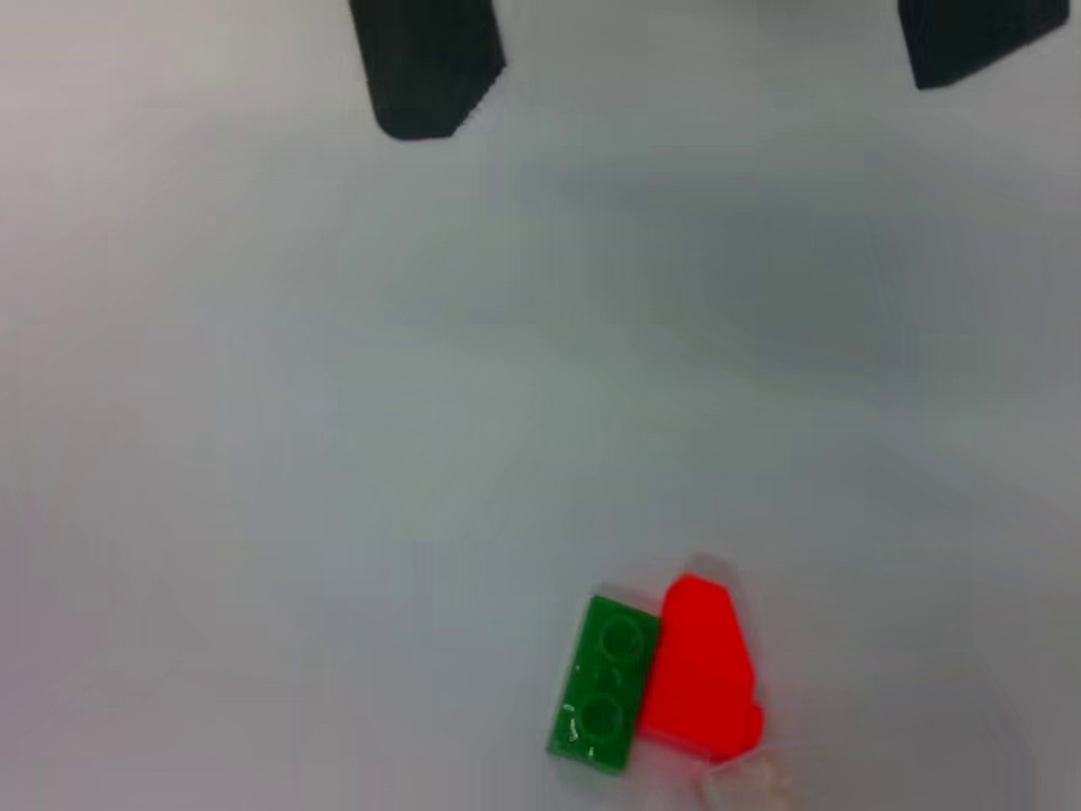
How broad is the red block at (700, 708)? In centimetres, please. Approximately 2.0 cm
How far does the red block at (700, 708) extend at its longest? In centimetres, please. Approximately 3.1 cm
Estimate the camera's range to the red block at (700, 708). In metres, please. Approximately 0.199 m
